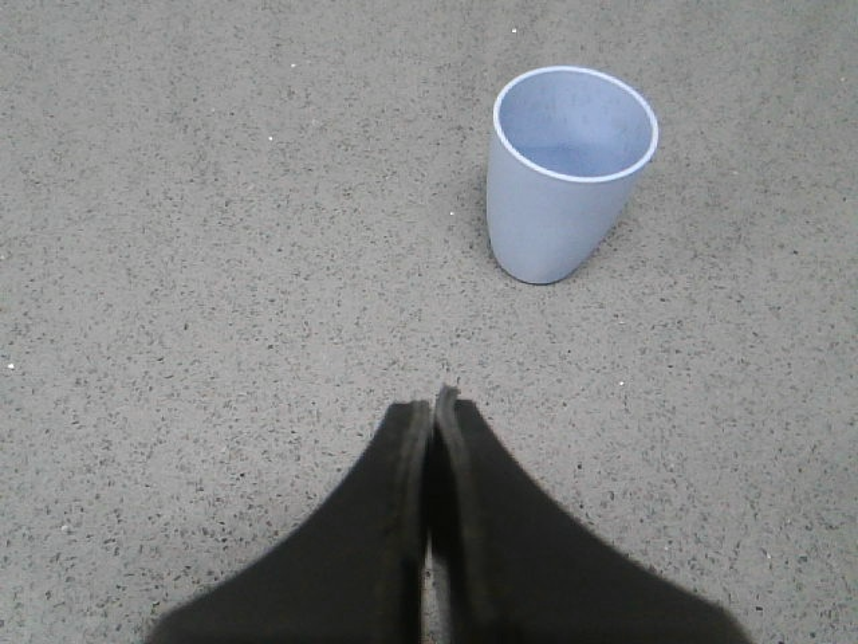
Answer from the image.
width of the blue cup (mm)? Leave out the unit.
69
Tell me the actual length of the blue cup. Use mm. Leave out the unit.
114
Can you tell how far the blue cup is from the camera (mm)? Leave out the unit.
363
